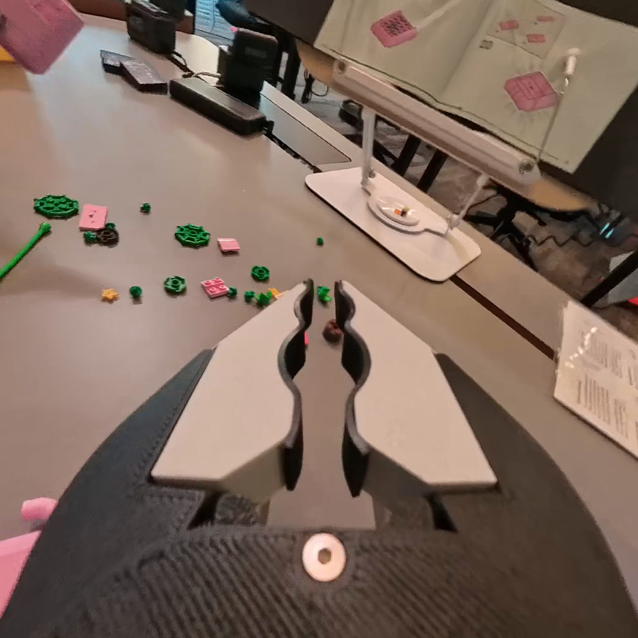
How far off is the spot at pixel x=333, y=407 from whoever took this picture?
Around 9.5 in.

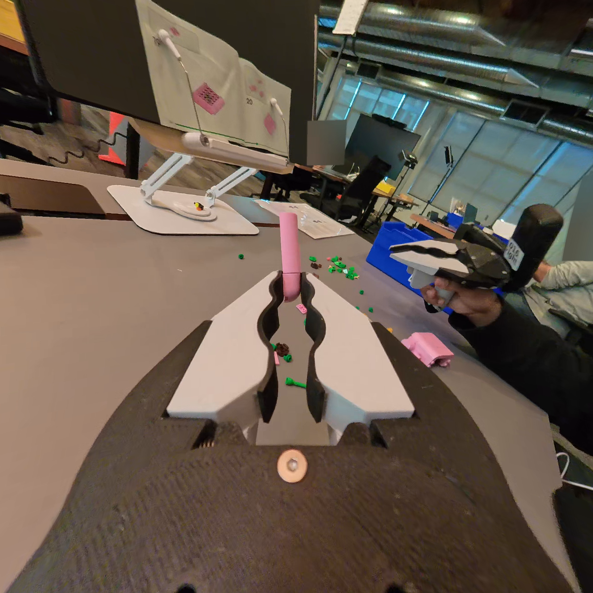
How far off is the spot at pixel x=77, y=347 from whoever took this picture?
Around 7.4 in.

